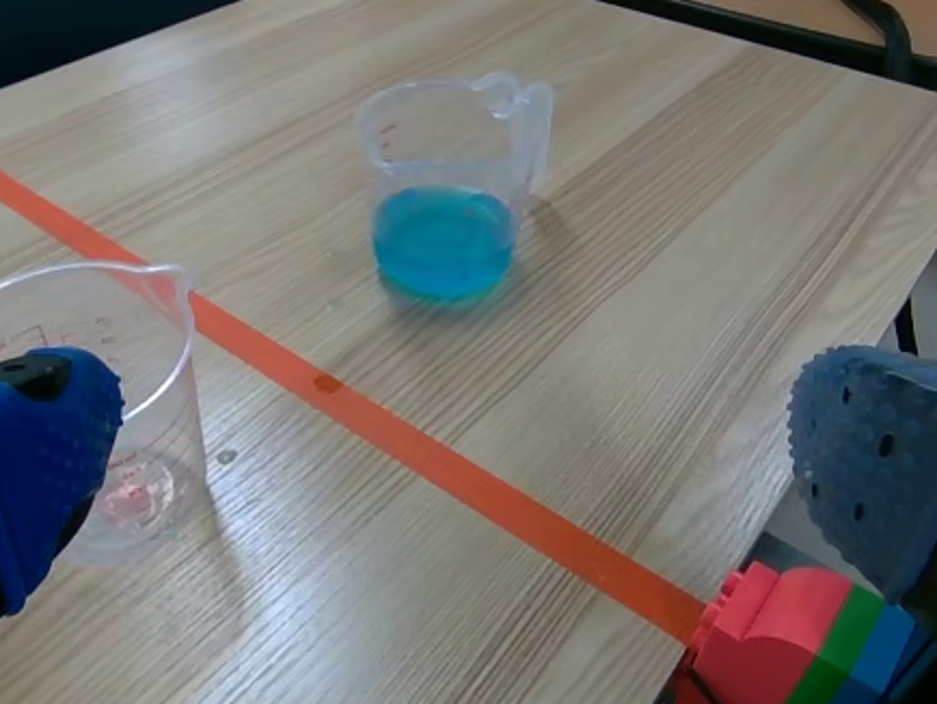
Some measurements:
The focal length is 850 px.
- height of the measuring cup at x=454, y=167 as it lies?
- 81mm
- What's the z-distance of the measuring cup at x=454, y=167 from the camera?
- 391mm
